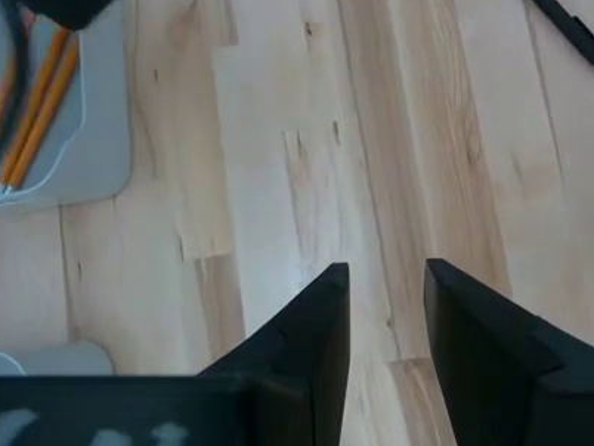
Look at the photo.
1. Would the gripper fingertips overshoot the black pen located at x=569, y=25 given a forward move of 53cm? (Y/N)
Y
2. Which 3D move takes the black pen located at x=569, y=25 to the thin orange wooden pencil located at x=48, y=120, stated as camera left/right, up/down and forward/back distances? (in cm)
left by 36.6cm, down by 5.2cm, forward by 5.0cm
